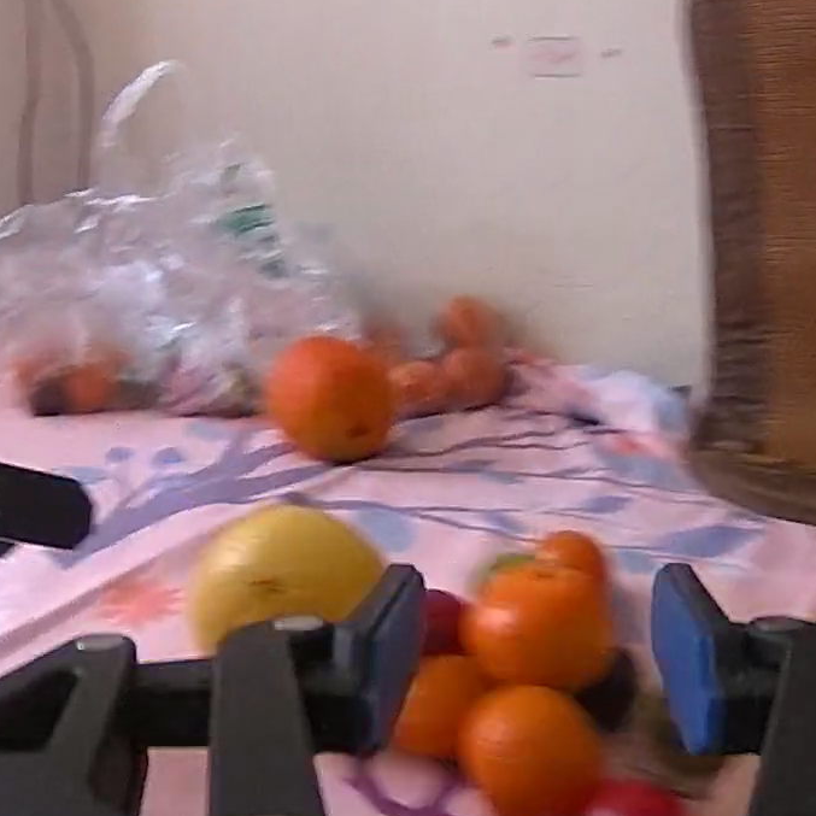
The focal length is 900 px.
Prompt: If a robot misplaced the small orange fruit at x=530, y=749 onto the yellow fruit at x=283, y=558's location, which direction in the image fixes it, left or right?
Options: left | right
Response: right

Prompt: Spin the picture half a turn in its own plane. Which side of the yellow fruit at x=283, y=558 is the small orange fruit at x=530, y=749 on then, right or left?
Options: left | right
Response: left

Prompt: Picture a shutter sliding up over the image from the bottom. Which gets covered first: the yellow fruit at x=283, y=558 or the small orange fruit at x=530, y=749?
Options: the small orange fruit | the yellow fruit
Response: the small orange fruit

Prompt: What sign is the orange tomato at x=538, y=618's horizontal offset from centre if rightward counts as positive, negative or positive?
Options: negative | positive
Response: positive

